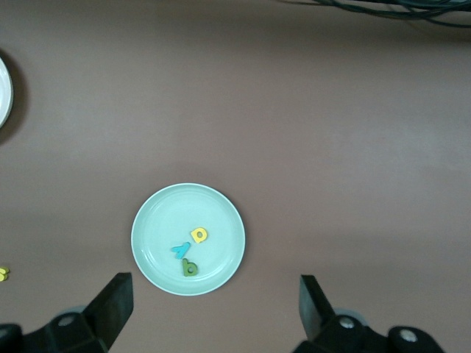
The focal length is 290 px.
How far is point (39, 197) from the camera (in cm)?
52.0
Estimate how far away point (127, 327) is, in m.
0.525
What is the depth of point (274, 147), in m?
0.519
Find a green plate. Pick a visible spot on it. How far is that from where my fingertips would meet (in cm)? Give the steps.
Where the fingertips would meet: pixel (218, 281), depth ~ 16.4 cm
Green plate: pixel (188, 239), depth ~ 51.6 cm
Ahead = object depth - fingertip depth = 51.6 - 16.4 = 35.2 cm
Right of the fingertips ~ -7.7 cm
Down from the fingertips ~ 5.2 cm
Distance = sqrt(ahead**2 + right**2 + down**2) = sqrt(35.2**2 + (-7.7)**2 + 5.2**2) = 36.4 cm
